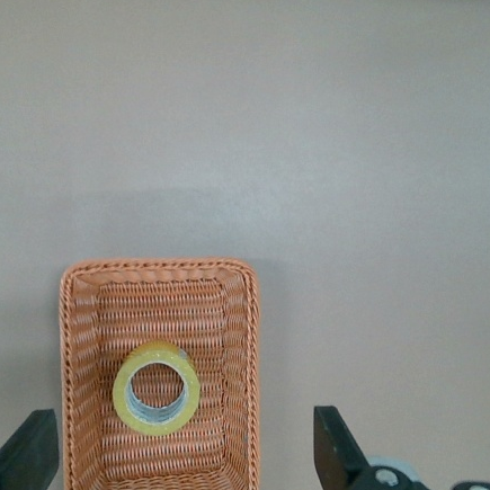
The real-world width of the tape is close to 11.0 cm.
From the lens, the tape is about 56.2 cm away.
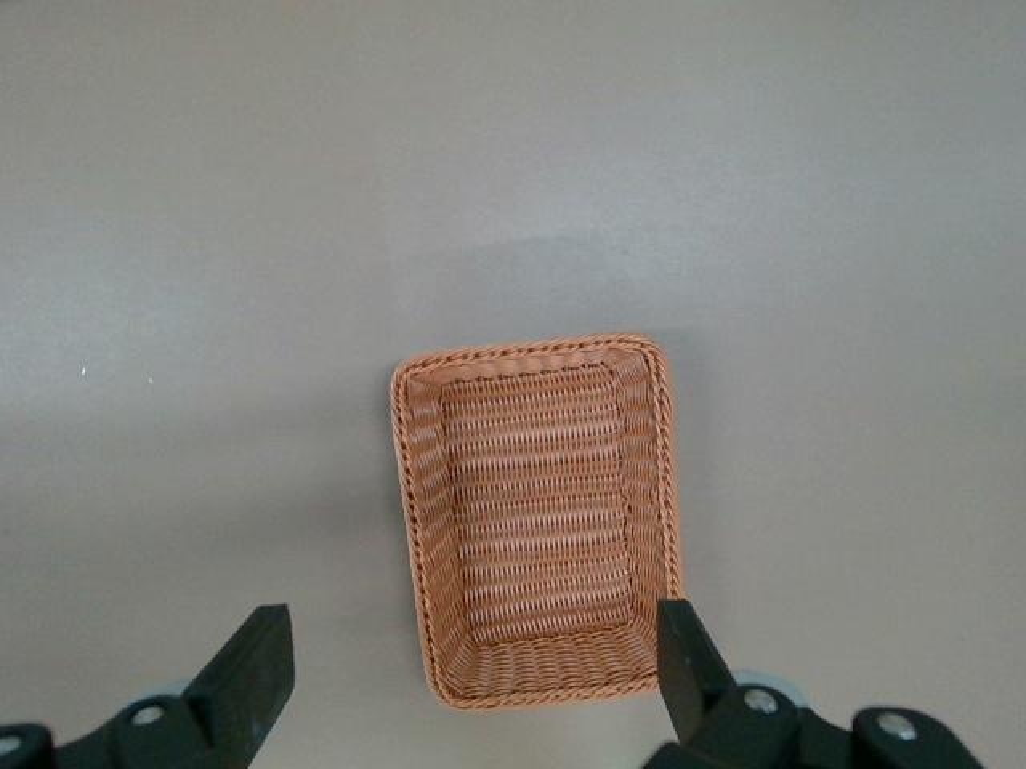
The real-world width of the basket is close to 24.2 cm.
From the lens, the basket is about 60.3 cm away.
